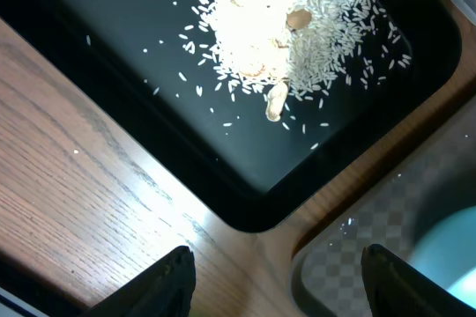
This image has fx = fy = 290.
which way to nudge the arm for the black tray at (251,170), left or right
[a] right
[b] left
b
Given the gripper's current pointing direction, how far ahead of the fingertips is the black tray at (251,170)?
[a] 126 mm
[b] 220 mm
a
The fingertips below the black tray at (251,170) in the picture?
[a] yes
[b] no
a
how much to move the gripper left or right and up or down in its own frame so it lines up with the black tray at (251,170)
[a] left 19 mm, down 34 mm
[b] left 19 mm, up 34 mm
a
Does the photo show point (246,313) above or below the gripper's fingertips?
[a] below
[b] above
a
